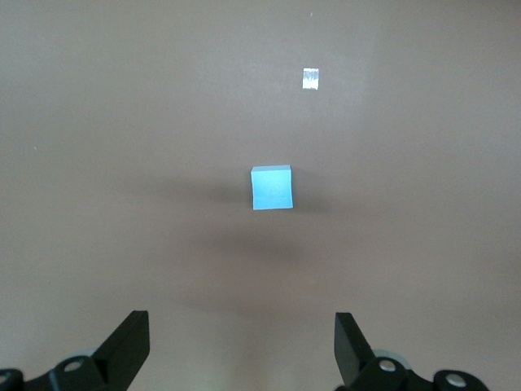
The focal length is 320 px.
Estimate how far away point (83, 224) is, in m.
0.565
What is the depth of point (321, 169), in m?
0.528
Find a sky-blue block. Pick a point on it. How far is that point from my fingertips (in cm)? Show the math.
Where the fingertips would meet: at (243, 318), depth ≈ 16.4 cm
Sky-blue block: at (270, 179), depth ≈ 48.3 cm
Forward = object depth − fingertip depth = 48.3 − 16.4 = 31.9 cm
Right of the fingertips ≈ 2.2 cm
Down from the fingertips ≈ -9.2 cm
Distance = √(forward² + right² + down²) = √(31.9² + 2.2² + (-9.2)²) = 33.3 cm
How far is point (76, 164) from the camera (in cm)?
53.9
